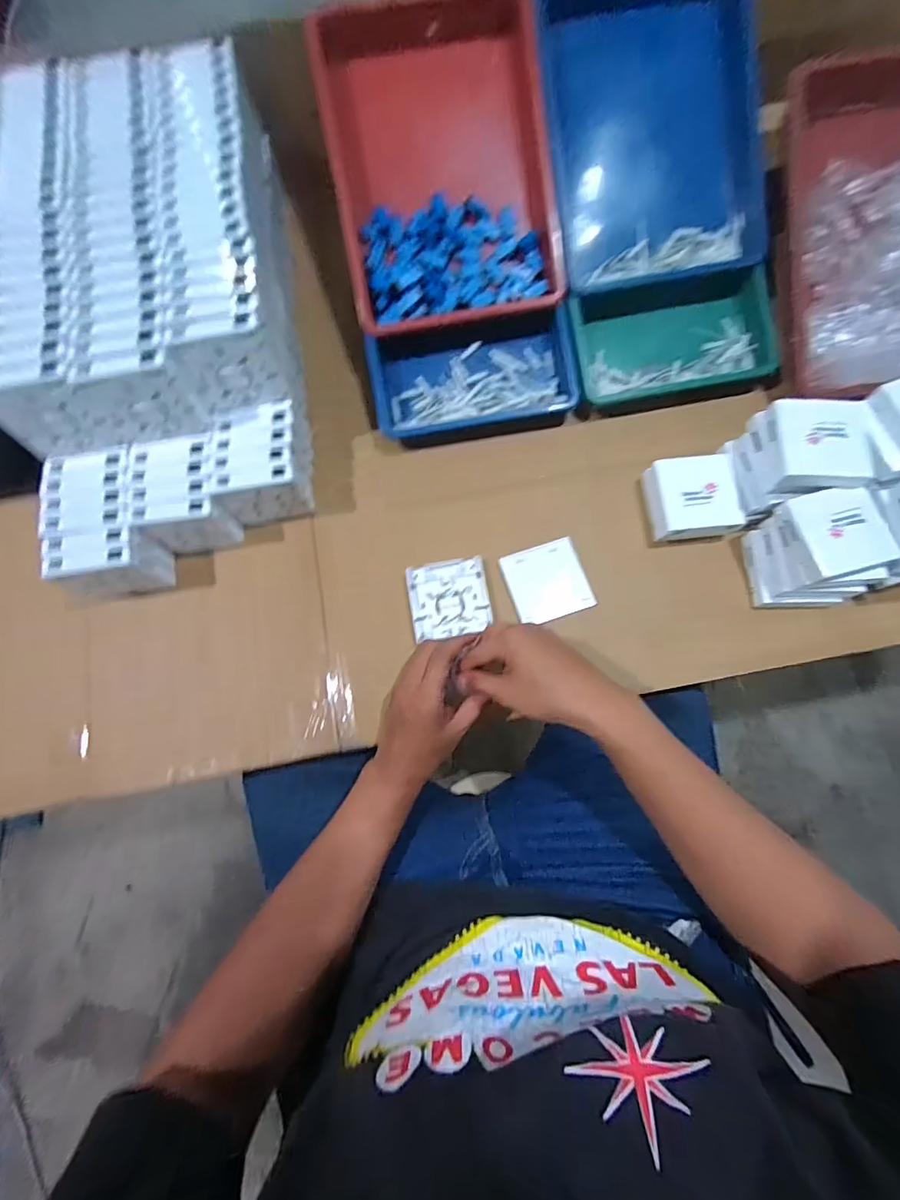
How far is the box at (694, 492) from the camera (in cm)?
55.0
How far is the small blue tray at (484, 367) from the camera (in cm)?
59.4
